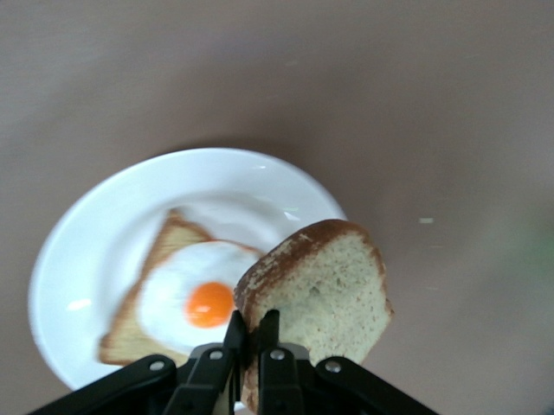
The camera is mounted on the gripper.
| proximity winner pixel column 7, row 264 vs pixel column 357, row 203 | pixel column 7, row 264 |
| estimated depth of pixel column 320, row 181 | 10.8 in |
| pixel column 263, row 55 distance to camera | 9.0 in |
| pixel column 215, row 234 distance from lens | 9.5 in |
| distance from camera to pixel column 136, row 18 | 7.9 in |
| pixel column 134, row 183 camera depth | 7.9 in |
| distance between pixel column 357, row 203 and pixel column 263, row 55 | 5.6 in |
